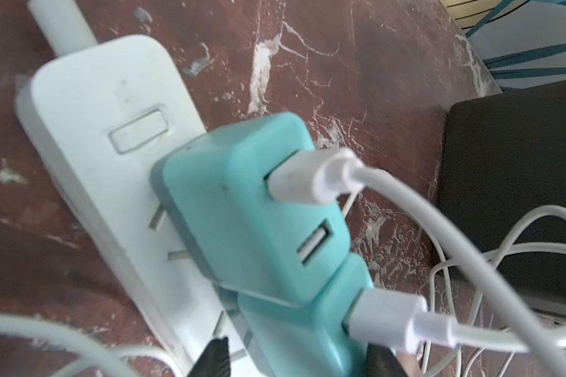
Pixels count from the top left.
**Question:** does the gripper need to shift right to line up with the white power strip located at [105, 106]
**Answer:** No.

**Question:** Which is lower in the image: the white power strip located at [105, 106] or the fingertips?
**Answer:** The fingertips.

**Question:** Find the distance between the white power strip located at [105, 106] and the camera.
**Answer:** Approximately 9.5 centimetres.

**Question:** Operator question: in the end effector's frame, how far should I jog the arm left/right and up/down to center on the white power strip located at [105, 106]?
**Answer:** Left: 5.2 centimetres, up: 5.7 centimetres.

